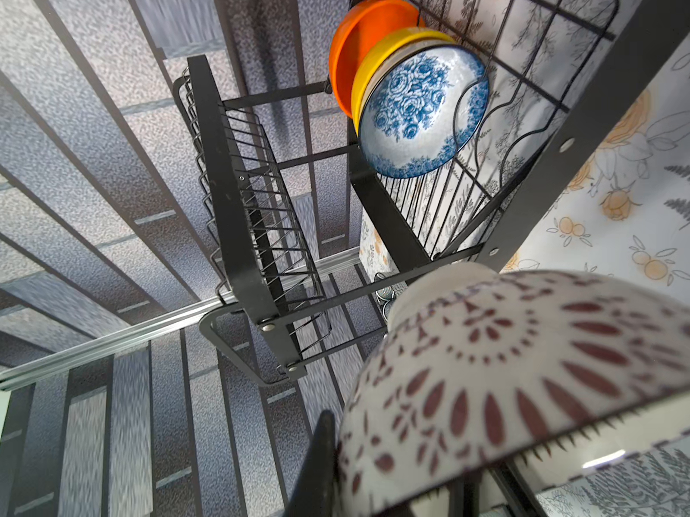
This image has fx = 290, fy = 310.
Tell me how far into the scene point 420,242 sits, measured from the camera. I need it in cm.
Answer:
42.5 cm
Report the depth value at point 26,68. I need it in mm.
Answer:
341 mm
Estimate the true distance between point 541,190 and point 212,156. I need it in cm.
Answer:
22.3 cm
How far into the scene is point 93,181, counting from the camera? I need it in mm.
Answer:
462 mm
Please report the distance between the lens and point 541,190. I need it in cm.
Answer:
19.0 cm
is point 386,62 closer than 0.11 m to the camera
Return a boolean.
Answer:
false
